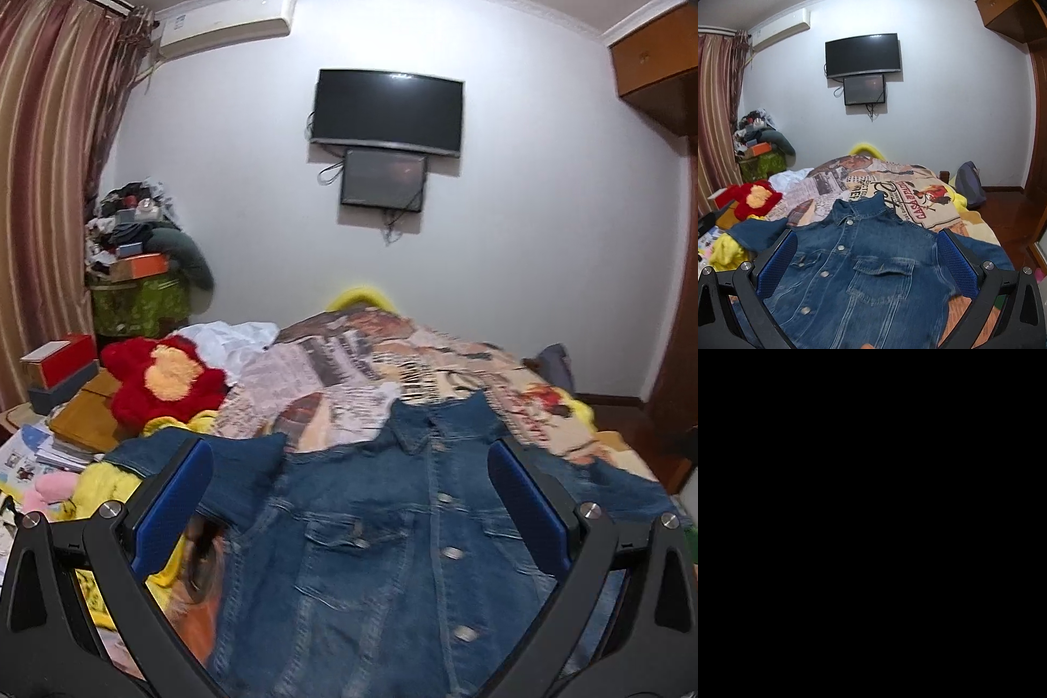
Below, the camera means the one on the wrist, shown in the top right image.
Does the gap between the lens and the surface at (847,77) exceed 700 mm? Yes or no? yes
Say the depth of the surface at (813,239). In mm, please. Roughly 478 mm from the viewpoint.
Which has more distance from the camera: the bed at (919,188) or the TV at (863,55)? The TV is the farther one.
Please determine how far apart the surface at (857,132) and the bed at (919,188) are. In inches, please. roughly 46.0 in
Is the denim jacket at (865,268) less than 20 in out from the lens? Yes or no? yes
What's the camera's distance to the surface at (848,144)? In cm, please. 175.7 cm from the camera.
